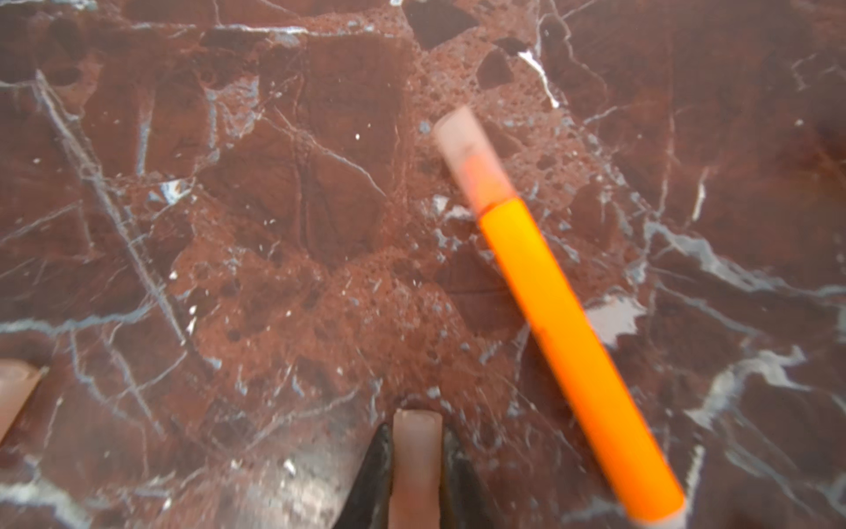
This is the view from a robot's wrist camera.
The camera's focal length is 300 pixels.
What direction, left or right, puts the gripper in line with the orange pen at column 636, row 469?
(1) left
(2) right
(2) right
